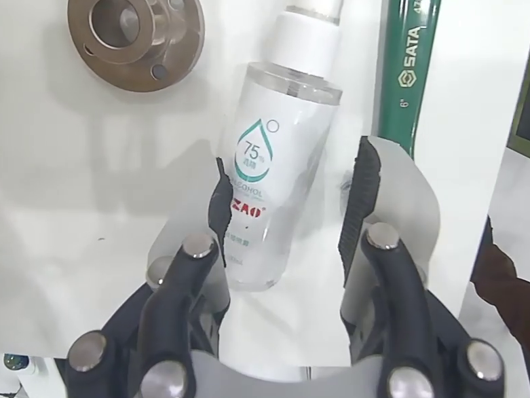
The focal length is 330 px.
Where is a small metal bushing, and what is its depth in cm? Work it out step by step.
Pixel: (136, 17)
Endpoints: (68, 20), (203, 20)
Size in the image = 203 - 68 = 135 px
Actual size ≈ 5.2 cm
Depth = focal length × actual size / size in the image = 330 × 5.2 / 135 = 12.7 cm
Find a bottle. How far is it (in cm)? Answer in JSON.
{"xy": [277, 132], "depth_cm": 10.6}
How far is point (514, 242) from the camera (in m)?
0.904
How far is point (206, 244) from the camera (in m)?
0.085
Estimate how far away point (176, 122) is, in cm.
15.6
